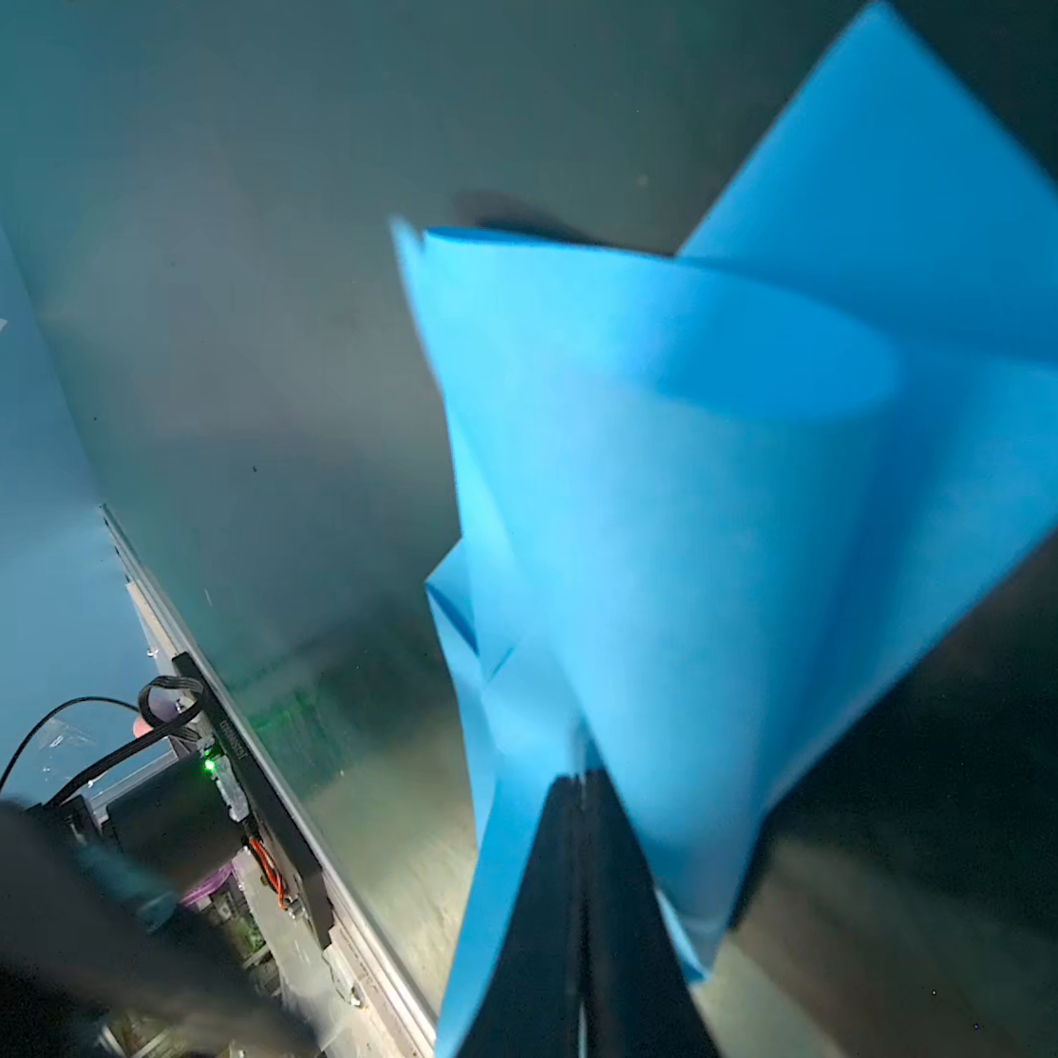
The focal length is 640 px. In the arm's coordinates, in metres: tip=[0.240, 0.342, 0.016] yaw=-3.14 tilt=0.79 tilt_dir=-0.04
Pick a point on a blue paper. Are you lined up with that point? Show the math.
Blue paper: pixel (871, 276)
Going straight down, the gripper lands at: (601, 774)
Error right in the picture ≈ 0.027 m
Error up in the picture ≈ 0.076 m
Picture right, in the arm's axes = (cos(yaw), sin(yaw)) = (cos(-3.14), sin(-3.14)) = (-1.000, -0.002)
Picture up, in the arm's axes = (-sin(yaw), cos(yaw)) = (0.002, -1.000)
Move = error right × picture right + error up × picture up = 0.027 × (-1.000, -0.002) + 0.076 × (0.002, -1.000) = (-0.027, -0.076) m
Goal = tip + move = (0.240, 0.342) + (-0.027, -0.076) = (0.213, 0.266) m
Distance to move = √((-0.027)² + (-0.076)²) = 0.081 m
Lined up (within 0.02 m)? 0.081 ≥ 0.02, so no
